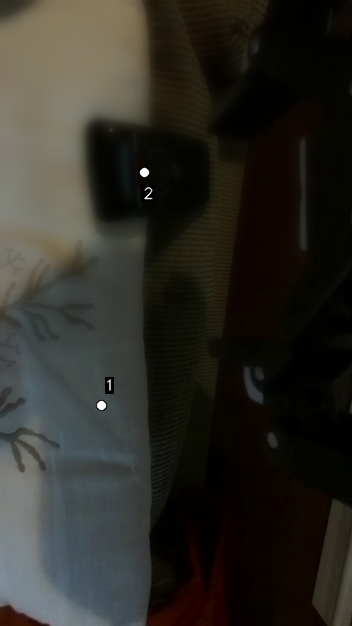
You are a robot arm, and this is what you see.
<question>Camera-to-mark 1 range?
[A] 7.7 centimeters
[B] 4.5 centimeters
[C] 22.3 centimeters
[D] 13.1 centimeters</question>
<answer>C</answer>
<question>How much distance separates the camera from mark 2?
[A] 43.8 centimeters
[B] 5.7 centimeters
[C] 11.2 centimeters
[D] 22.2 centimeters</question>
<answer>D</answer>
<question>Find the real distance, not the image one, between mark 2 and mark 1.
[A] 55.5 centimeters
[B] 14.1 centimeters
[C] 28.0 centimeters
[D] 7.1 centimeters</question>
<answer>B</answer>
